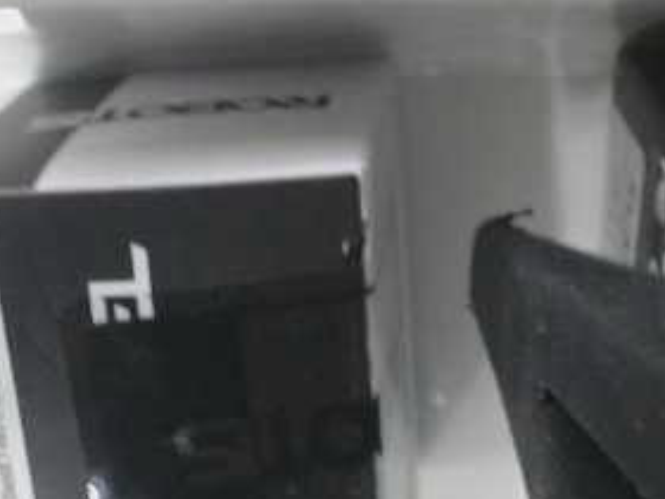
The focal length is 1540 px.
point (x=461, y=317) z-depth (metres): 0.211
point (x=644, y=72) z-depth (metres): 0.177
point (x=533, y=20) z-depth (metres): 0.191
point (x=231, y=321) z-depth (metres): 0.143
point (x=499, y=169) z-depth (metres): 0.203
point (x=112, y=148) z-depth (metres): 0.153
